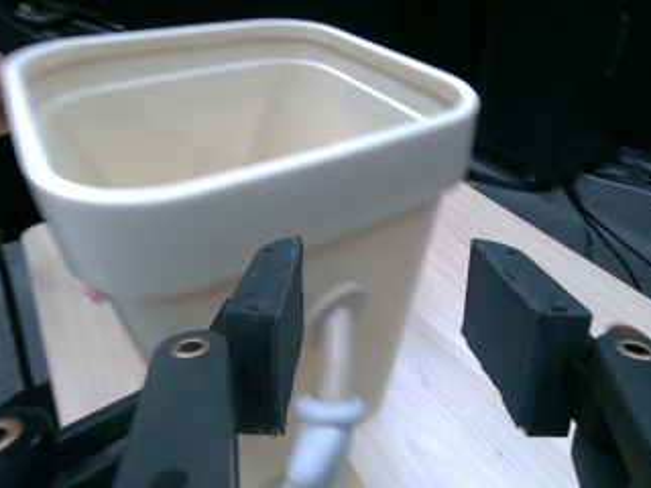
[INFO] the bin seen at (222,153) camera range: 30.0 centimetres
